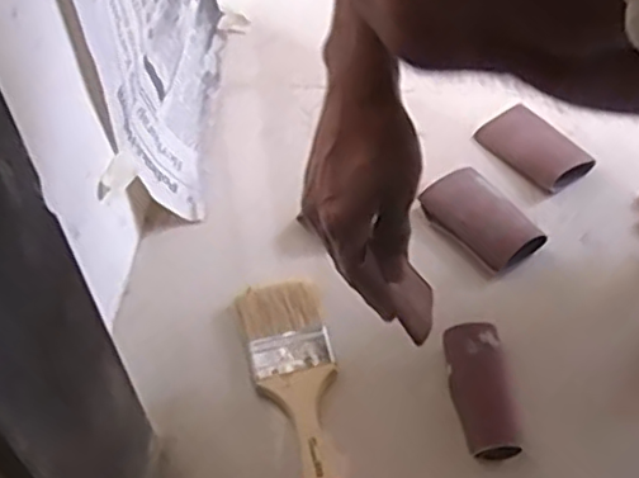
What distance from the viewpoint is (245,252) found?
64.8cm

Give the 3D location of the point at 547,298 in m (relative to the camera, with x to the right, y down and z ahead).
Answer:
(0.181, 0.047, 0.610)

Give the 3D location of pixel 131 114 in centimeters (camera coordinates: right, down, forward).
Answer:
(-14.8, -9.8, 63.3)

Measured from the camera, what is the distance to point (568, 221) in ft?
2.172

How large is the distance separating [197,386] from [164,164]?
0.697ft

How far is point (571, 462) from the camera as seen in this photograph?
0.506 metres

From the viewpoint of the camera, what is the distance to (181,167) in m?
0.708

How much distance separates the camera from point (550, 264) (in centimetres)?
62.5

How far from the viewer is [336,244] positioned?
46.3 centimetres

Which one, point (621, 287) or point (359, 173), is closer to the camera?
point (359, 173)

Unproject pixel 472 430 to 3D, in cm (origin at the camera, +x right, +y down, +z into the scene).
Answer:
(10.4, 13.0, 52.3)

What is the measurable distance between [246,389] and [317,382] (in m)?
0.055

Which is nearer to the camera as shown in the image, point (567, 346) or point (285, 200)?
point (567, 346)

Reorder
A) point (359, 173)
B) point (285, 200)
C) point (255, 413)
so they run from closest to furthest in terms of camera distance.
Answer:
point (359, 173), point (255, 413), point (285, 200)

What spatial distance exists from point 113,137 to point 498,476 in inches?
14.60

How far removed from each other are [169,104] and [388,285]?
320mm

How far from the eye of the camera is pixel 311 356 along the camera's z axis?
0.567 metres

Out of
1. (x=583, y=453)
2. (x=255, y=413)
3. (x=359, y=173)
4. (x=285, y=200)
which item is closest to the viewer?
(x=359, y=173)

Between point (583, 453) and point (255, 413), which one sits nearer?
point (583, 453)

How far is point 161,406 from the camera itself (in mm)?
555

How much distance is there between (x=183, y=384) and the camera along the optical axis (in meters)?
0.569

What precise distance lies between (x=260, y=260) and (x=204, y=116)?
7.32 inches

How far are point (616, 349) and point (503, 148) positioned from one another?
8.52 inches
